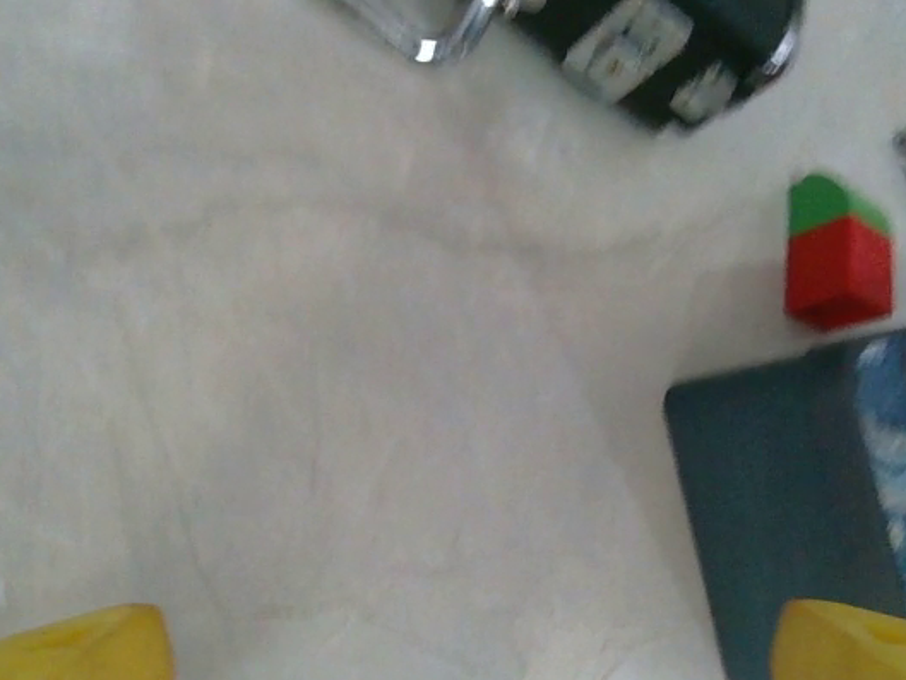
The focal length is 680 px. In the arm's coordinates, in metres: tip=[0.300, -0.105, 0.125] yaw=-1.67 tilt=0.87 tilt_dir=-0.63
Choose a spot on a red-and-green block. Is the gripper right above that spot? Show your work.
Red-and-green block: at (841, 237)
Where the gripper would land: (269, 607)
Error right in the picture ~ 0.226 m
Error up in the picture ~ 0.147 m
Picture right, in the arm's axes = (cos(yaw), sin(yaw)) = (cos(-1.67), sin(-1.67)) = (-0.099, -0.995)
Picture up, in the arm's axes = (-sin(yaw), cos(yaw)) = (0.995, -0.099)
Move = error right * picture right + error up * picture up = 0.226 * (-0.099, -0.995) + 0.147 * (0.995, -0.099) = (0.124, -0.239) m
New position = tip + move = (0.300, -0.105) + (0.124, -0.239) = (0.424, -0.344) m
Length of the move = sqrt(0.124**2 + (-0.239)**2) = 0.269 m
Lined up (within 0.02 m)? 0.269 >= 0.02, so no
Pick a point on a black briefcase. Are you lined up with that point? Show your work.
Black briefcase: at (663, 45)
Where the gripper would land: (269, 607)
Error right in the picture ~ 0.106 m
Error up in the picture ~ 0.181 m
Picture right, in the arm's axes = (cos(yaw), sin(yaw)) = (cos(-1.67), sin(-1.67)) = (-0.099, -0.995)
Picture up, in the arm's axes = (-sin(yaw), cos(yaw)) = (0.995, -0.099)
Move = error right * picture right + error up * picture up = 0.106 * (-0.099, -0.995) + 0.181 * (0.995, -0.099) = (0.170, -0.123) m
New position = tip + move = (0.300, -0.105) + (0.170, -0.123) = (0.470, -0.228) m
Length of the move = sqrt(0.170**2 + (-0.123)**2) = 0.210 m
Lined up (within 0.02 m)? 0.210 >= 0.02, so no
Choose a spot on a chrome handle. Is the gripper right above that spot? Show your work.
Chrome handle: at (434, 45)
Where the gripper would land: (269, 607)
Error right in the picture ~ 0.037 m
Error up in the picture ~ 0.178 m
Picture right, in the arm's axes = (cos(yaw), sin(yaw)) = (cos(-1.67), sin(-1.67)) = (-0.099, -0.995)
Picture up, in the arm's axes = (-sin(yaw), cos(yaw)) = (0.995, -0.099)
Move = error right * picture right + error up * picture up = 0.037 * (-0.099, -0.995) + 0.178 * (0.995, -0.099) = (0.173, -0.054) m
New position = tip + move = (0.300, -0.105) + (0.173, -0.054) = (0.473, -0.159) m
Length of the move = sqrt(0.173**2 + (-0.054)**2) = 0.181 m
Lined up (within 0.02 m)? 0.181 >= 0.02, so no
